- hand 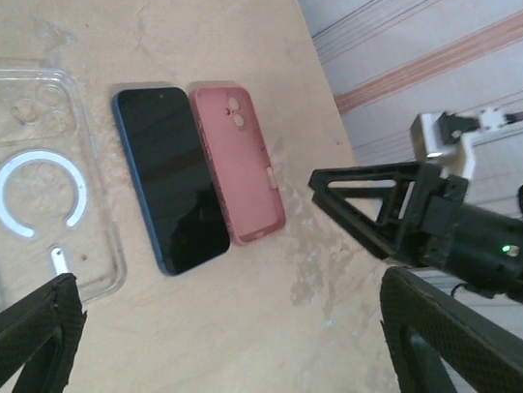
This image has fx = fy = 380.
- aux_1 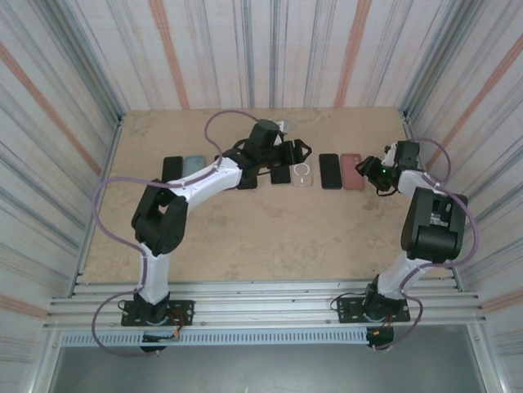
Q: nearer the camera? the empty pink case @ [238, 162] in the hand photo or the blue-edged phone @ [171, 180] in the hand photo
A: blue-edged phone
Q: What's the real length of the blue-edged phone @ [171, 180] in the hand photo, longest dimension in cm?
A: 14.7
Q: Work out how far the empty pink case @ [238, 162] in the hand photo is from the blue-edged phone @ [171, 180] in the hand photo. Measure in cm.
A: 8.9
